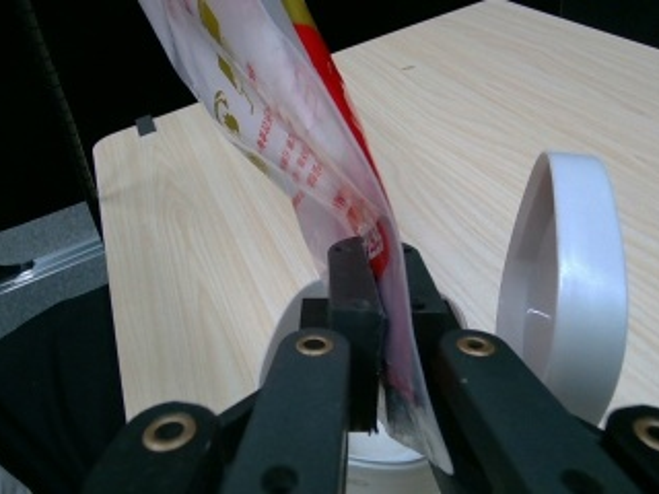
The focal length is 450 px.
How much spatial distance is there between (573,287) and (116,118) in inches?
50.67

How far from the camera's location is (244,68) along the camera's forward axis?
0.126 meters

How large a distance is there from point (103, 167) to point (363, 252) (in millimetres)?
475

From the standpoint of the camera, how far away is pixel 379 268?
3.56 inches

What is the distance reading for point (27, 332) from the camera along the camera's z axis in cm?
43.2

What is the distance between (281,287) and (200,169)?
0.191m

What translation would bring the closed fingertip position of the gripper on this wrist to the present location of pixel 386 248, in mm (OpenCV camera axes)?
(2, -6, -24)

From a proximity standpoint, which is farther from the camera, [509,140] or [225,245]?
[509,140]

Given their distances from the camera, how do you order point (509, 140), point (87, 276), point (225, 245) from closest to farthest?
point (225, 245)
point (509, 140)
point (87, 276)

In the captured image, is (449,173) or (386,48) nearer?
(449,173)

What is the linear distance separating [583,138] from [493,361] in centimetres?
39.6

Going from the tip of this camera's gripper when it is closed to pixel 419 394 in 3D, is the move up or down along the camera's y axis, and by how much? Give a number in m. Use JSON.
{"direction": "down", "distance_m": 0.017}

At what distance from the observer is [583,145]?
38.5 centimetres

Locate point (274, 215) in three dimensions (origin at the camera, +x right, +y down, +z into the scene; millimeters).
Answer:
(-47, -27, 385)

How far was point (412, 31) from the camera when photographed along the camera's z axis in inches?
23.85

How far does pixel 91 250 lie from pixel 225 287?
1.173 metres

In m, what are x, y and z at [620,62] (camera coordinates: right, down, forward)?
(0.308, -0.195, 0.468)

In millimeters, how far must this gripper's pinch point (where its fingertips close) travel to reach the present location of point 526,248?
69

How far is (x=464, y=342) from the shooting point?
0.238 feet

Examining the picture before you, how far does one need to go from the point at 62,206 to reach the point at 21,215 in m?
0.107

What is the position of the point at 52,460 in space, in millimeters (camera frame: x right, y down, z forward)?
(-214, 165, 344)

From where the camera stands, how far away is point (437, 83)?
498 mm

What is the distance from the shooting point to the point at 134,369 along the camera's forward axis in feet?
0.981

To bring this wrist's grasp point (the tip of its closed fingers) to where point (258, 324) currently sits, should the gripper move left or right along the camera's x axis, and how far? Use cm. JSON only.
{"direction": "left", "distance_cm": 5.8}

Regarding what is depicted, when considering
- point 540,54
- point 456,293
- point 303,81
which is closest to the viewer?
point 303,81

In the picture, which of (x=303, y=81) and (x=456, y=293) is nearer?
(x=303, y=81)

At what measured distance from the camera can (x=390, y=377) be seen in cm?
8.4
